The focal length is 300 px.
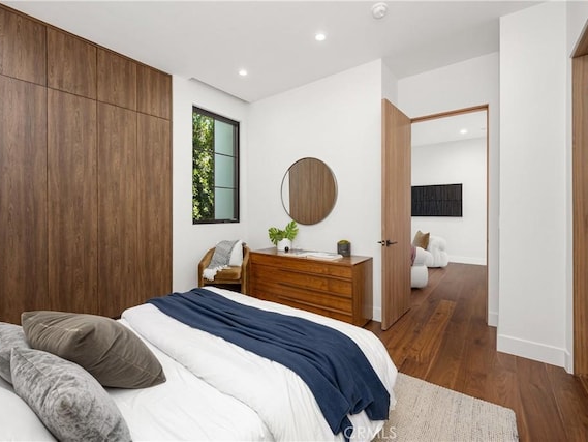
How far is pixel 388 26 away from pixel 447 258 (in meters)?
5.28

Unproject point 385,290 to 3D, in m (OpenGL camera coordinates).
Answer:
(0.90, -0.68, -2.88)

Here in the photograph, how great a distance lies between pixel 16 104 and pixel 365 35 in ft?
9.91

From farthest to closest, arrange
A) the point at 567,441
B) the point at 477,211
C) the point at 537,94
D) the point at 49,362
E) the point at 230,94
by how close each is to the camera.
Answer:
the point at 477,211, the point at 230,94, the point at 537,94, the point at 567,441, the point at 49,362

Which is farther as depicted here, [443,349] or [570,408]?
[443,349]

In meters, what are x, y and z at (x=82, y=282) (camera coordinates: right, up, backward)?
(-1.97, -0.57, -2.79)

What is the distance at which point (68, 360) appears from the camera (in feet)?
3.23

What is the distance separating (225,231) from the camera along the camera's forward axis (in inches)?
166

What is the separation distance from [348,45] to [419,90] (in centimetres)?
116

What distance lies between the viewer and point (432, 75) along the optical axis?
11.2ft

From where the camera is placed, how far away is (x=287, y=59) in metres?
3.16

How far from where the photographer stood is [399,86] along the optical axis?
3.65 m

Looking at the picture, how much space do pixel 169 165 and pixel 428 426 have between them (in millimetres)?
3398

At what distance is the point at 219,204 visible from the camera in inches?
165

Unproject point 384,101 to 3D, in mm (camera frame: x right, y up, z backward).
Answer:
(875, 1140, -2824)

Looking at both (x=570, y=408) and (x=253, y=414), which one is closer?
(x=253, y=414)

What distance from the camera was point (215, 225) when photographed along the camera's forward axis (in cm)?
405

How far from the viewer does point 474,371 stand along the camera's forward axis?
86.1 inches

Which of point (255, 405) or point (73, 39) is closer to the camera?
point (255, 405)

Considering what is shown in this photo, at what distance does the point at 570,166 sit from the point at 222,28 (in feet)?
9.85

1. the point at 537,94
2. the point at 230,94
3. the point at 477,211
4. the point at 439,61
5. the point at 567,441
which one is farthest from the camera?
the point at 477,211

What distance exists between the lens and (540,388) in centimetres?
196

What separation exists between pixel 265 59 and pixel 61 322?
9.77ft
